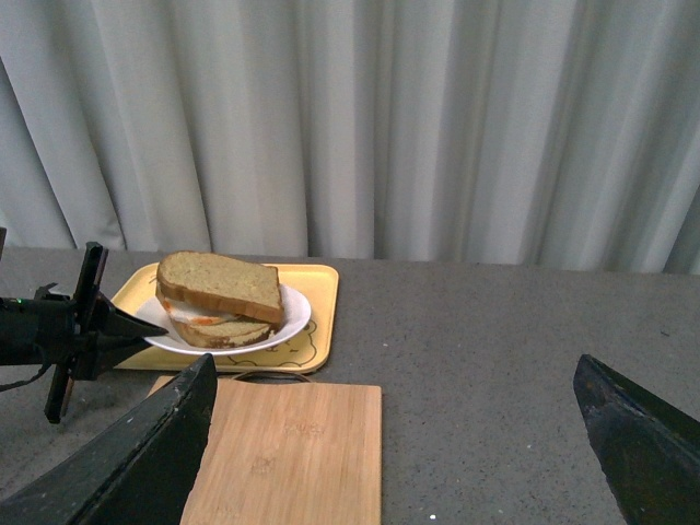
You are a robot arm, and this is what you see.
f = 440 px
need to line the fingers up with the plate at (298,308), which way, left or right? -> left
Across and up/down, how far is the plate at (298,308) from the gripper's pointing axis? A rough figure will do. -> Move the gripper 74 mm to the left and 243 mm down.
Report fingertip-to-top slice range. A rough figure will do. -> I'd put it at 436 mm.
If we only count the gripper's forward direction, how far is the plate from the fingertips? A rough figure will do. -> 363 mm in the pointing direction.
